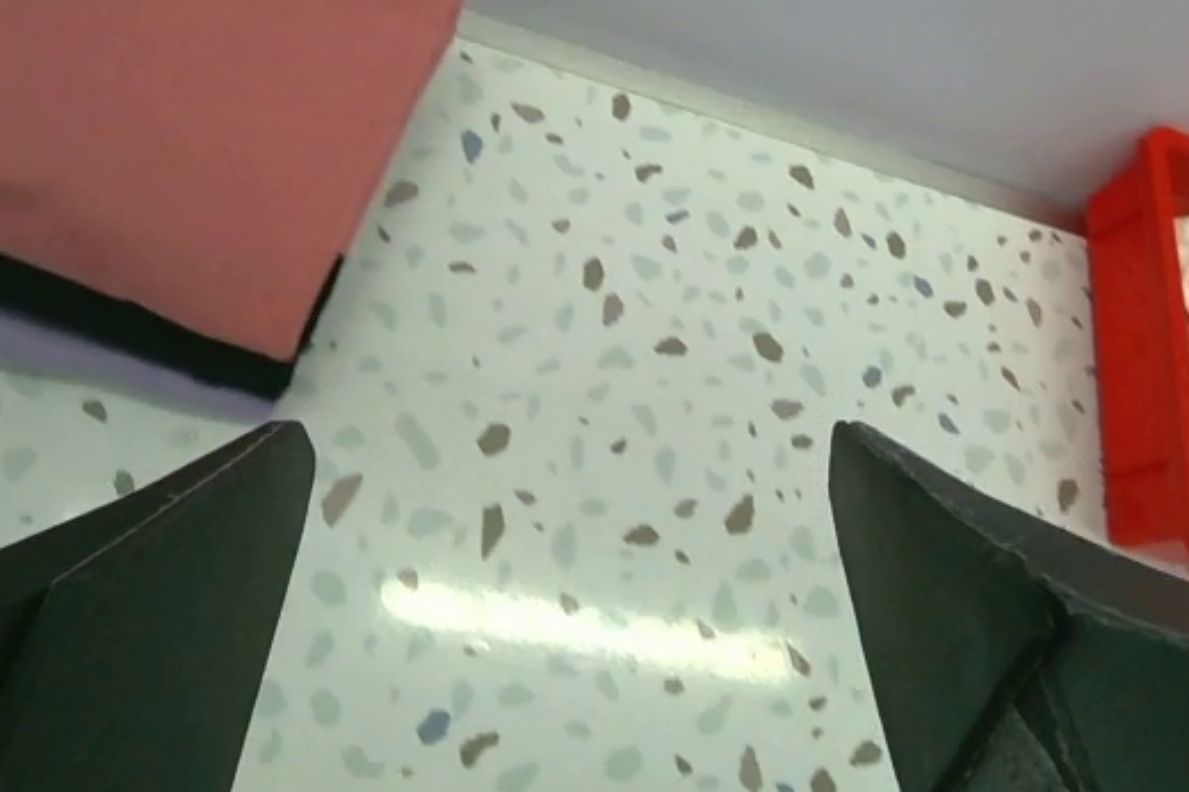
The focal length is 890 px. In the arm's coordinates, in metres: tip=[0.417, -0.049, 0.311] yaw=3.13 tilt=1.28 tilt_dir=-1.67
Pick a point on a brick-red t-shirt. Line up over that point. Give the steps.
Brick-red t-shirt: pixel (122, 60)
Spot straight below the gripper: (393, 602)
Gap right in the picture ≈ -0.141 m
Gap up in the picture ≈ 0.200 m
Picture right, in the arm's axes = (cos(yaw), sin(yaw)) = (cos(3.13), sin(3.13)) = (-1.000, 0.012)
Picture up, in the arm's axes = (-sin(yaw), cos(yaw)) = (-0.012, -1.000)
Move = gap right × picture right + gap up × picture up = -0.141 × (-1.000, 0.012) + 0.200 × (-0.012, -1.000) = (0.139, -0.202) m
Goal = tip + move = (0.417, -0.049) + (0.139, -0.202) = (0.556, -0.251) m
Length of the move = √(0.139² + (-0.202)²) = 0.245 m
Lined up before the move (within 0.02 m)? 0.245 ≥ 0.02, so no
